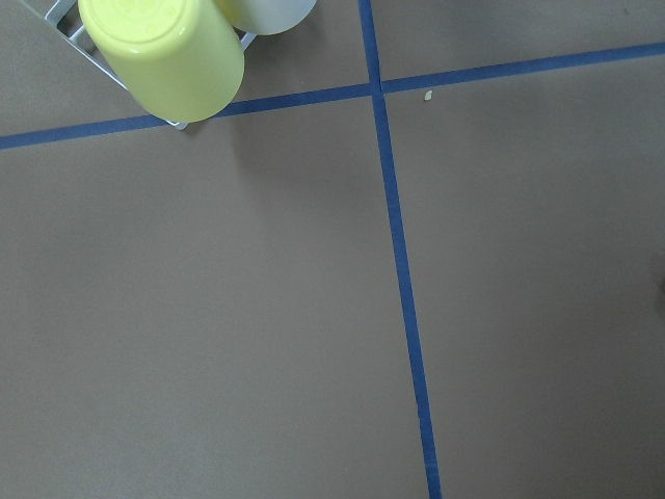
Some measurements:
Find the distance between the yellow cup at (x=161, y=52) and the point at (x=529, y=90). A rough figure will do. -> 28 cm
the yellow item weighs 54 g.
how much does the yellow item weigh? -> the yellow item weighs 54 g.
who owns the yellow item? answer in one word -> unknown
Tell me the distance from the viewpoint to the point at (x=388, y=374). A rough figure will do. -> 38 cm
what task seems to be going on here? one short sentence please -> it's hard to say, but it may involve handling the things on the rack.
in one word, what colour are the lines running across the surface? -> blue
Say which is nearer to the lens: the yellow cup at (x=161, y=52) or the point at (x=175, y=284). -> the yellow cup at (x=161, y=52)
